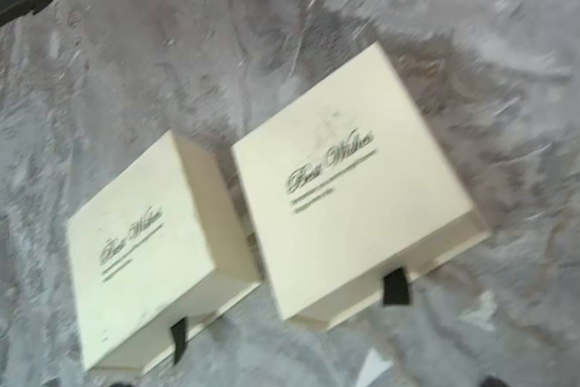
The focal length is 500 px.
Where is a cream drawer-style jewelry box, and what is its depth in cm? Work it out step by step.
Location: (360, 201)
Edge pixels: (259, 241), (434, 138)
Span in the image = sqrt((434 - 259)**2 + (241 - 138)**2) = 203 px
Actual span ~ 7.8 cm
Distance from the camera = focal length * actual span / span in the image = 500 * 7.8 / 203 = 19.2 cm
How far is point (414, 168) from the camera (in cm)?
18.3
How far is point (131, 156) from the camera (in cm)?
31.9
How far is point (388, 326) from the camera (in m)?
0.199
